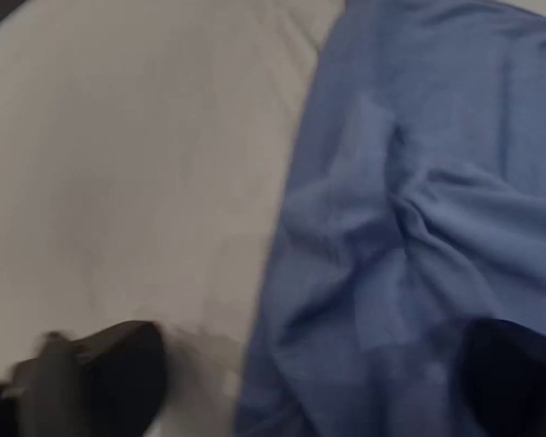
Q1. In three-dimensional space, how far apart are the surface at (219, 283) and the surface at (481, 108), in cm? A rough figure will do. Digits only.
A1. 17

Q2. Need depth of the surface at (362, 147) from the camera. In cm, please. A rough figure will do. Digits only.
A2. 12

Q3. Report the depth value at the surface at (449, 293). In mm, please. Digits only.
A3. 96

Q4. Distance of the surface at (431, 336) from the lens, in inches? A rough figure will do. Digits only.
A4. 4

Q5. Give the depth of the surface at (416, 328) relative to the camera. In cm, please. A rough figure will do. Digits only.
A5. 9

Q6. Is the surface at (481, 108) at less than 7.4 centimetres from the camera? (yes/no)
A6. No.

